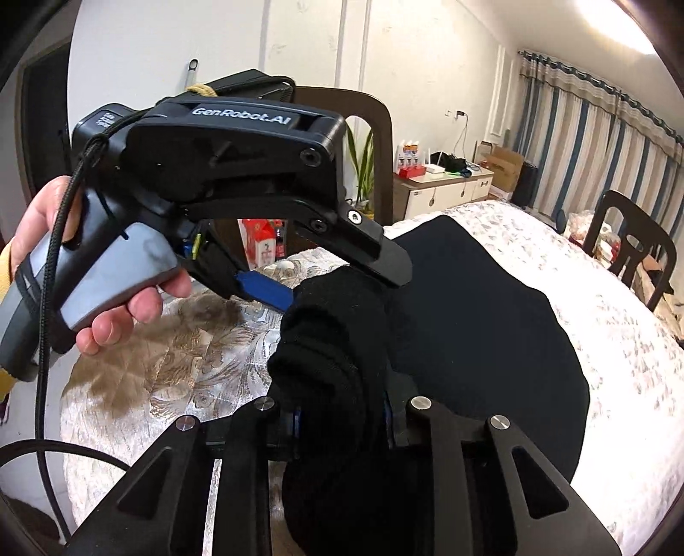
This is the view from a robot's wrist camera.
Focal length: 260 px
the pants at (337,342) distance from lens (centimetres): 8.4
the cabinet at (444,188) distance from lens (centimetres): 154.0
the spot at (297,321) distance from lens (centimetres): 9.2
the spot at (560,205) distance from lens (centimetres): 258.5
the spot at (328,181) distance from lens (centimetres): 8.0
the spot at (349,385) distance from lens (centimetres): 7.7
